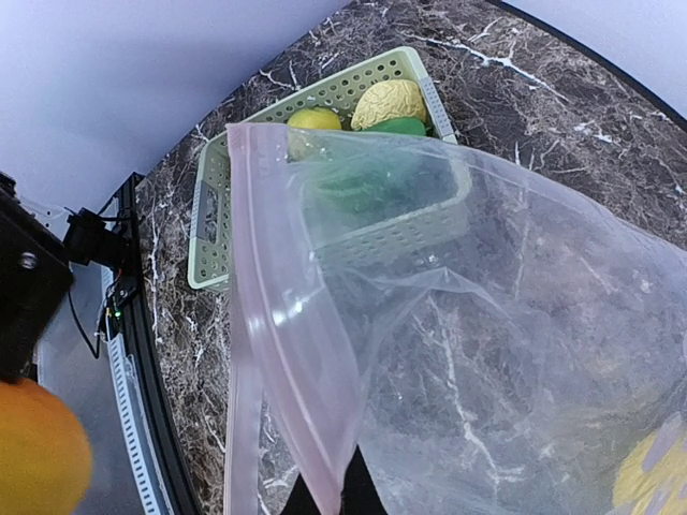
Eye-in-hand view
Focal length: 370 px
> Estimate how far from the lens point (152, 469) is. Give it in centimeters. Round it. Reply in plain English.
Looking through the camera, point (152, 469) is about 41cm away.
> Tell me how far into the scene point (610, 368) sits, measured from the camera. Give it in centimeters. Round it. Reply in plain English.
From the viewpoint of this photo, point (610, 368) is 24cm away.
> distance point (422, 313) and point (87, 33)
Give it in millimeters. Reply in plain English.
Taking depth into account, point (422, 313) and point (87, 33) are 677mm apart.
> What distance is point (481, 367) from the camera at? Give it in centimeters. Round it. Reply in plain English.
Point (481, 367) appears at a camera distance of 29cm.
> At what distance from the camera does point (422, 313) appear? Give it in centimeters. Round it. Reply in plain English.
The camera is separated from point (422, 313) by 33cm.
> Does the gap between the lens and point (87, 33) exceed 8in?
yes
